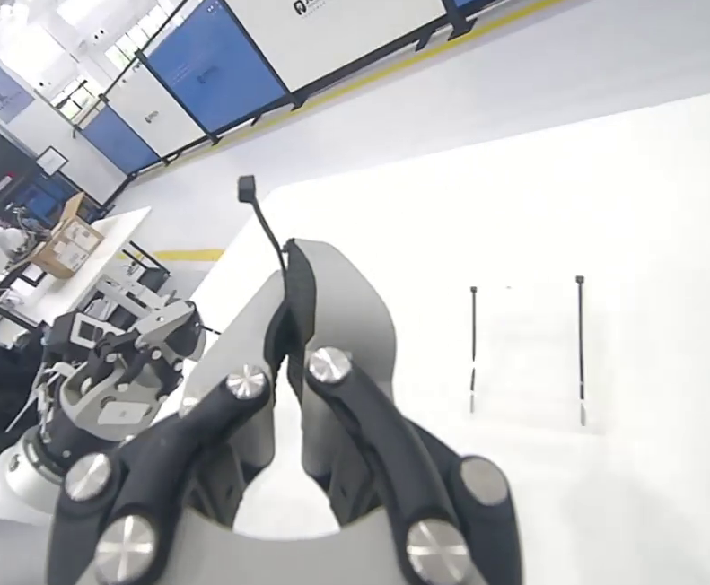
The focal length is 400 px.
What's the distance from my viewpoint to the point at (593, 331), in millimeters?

324 mm

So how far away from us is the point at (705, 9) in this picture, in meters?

1.403 m

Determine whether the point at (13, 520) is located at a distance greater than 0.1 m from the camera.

Yes

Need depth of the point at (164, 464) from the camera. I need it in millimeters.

67 mm

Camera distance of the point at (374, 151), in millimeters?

1984 mm

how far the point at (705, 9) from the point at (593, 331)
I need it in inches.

68.5 in

